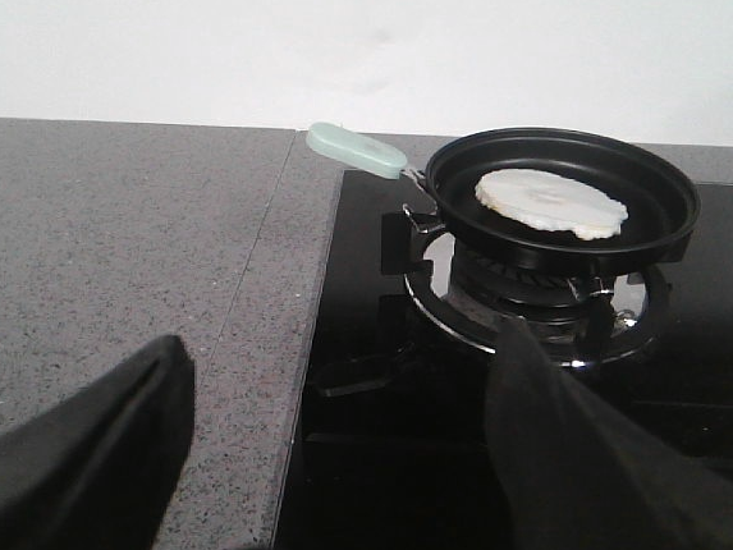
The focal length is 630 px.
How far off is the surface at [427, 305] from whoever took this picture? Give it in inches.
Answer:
16.4 in
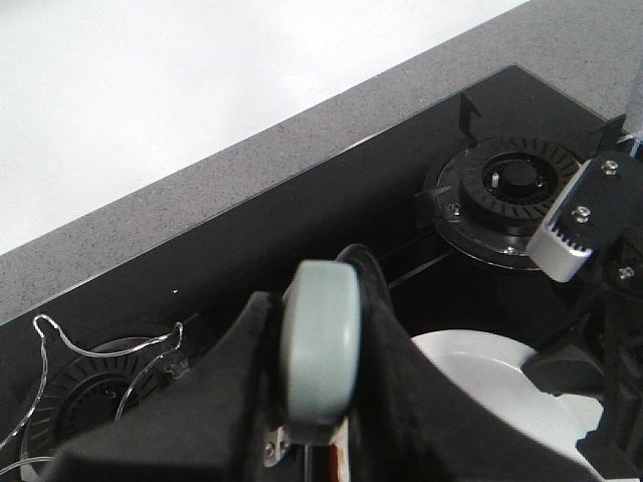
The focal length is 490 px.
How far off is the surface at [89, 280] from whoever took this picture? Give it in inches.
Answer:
20.7 in
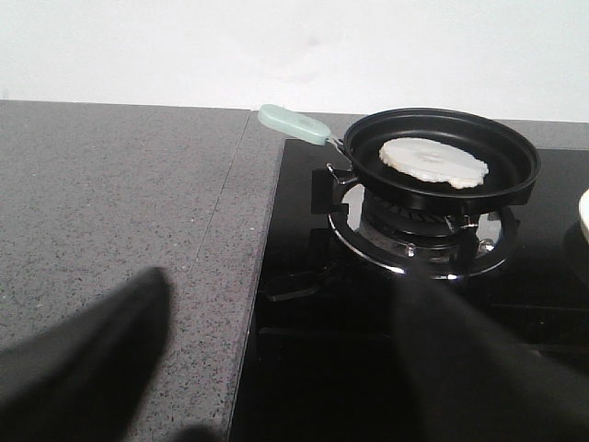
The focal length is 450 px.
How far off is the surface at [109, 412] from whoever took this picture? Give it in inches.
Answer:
3.3 in
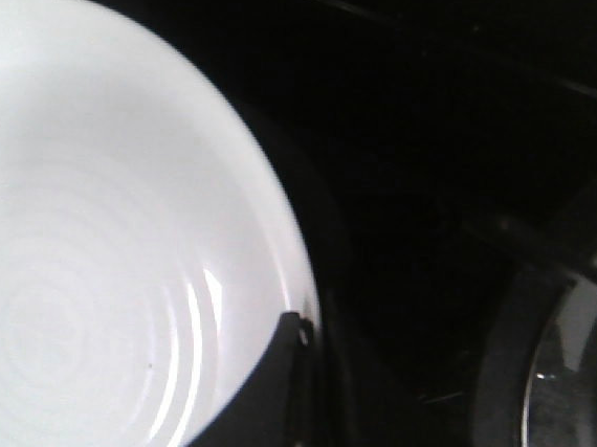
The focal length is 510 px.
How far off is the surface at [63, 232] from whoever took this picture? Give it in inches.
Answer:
5.8 in
